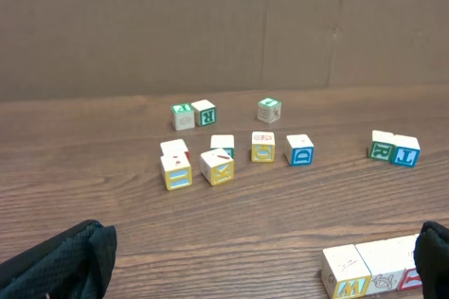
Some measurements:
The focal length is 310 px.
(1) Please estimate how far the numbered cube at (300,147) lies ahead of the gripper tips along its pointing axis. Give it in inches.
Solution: 11.2 inches.
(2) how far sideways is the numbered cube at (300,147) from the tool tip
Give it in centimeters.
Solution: 6.2 centimeters right.
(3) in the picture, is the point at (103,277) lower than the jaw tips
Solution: Yes.
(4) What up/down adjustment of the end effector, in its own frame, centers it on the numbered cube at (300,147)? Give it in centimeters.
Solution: 12.7 centimeters down.
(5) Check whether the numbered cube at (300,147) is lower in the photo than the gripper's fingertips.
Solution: No.
